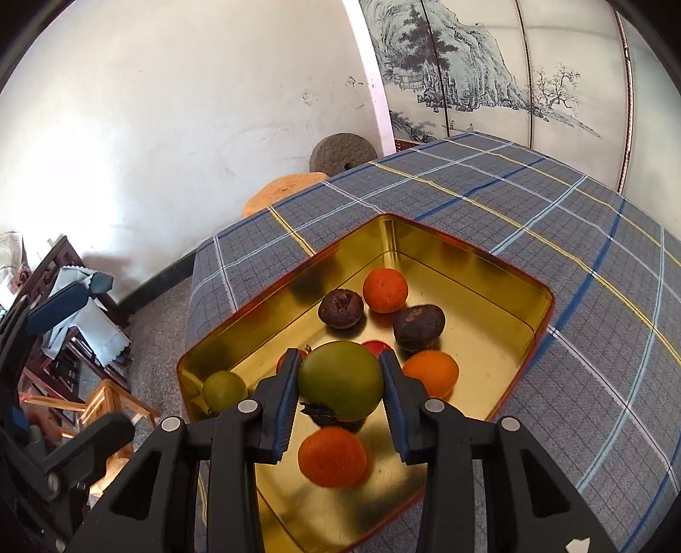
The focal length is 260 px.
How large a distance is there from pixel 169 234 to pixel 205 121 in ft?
2.396

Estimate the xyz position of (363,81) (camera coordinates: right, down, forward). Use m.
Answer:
(0.161, -1.355, 1.313)

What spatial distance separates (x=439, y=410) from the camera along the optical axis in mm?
71

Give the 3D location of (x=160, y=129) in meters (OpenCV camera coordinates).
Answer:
(-0.990, -0.888, 1.005)

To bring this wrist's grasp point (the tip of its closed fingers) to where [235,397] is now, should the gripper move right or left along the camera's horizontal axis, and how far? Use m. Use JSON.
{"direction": "left", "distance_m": 0.077}

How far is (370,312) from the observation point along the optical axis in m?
0.228

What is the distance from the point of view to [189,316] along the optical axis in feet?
0.985

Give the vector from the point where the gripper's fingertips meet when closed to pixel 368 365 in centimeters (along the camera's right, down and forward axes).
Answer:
(1.1, -0.6, -2.8)

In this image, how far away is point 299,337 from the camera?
22.8cm

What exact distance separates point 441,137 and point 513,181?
3.733 ft

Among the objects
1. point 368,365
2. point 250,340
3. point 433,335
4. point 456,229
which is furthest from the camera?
point 456,229

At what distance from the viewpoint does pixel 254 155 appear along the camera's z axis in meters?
1.359

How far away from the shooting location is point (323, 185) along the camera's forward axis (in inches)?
17.74

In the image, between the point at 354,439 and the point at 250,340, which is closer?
the point at 354,439

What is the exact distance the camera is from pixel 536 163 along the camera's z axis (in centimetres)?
37.0

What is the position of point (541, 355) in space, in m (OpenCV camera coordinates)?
(0.157, 0.052, 0.155)

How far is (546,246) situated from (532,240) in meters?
0.018

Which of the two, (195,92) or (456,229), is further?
(195,92)

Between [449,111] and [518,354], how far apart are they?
1372 mm

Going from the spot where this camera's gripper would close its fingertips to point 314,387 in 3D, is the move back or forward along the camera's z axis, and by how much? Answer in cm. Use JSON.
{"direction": "back", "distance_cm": 3.1}

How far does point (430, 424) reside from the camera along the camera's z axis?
2.72 inches

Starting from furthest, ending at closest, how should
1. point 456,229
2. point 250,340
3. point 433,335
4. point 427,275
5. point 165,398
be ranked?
1. point 165,398
2. point 456,229
3. point 427,275
4. point 250,340
5. point 433,335

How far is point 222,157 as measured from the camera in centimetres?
128.2

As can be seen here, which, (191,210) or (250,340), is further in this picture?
(191,210)

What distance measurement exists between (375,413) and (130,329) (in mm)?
1890

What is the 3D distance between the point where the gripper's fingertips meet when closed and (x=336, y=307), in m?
0.086

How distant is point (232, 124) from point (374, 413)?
1.578 metres
